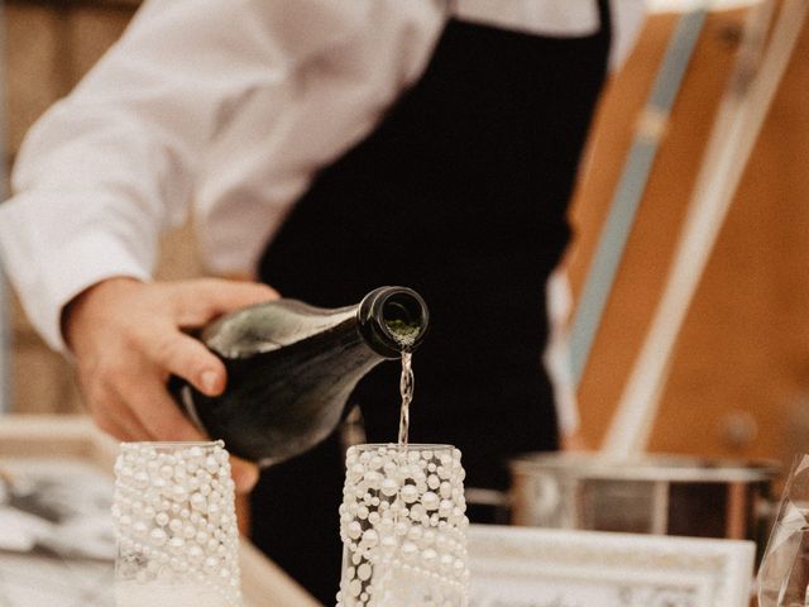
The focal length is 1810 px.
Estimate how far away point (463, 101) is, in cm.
107.5
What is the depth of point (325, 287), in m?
1.079
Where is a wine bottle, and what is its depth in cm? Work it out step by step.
Location: (297, 368)
Endpoints: (196, 421), (424, 302)
Apparent span = sqrt((424 - 196)^2 + (421 - 302)^2) = 257 px
True span ≈ 11.0 cm
Depth = focal length * true span / apparent span = 1810 * 11.0 / 257 = 77.5 cm
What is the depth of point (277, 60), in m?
1.006
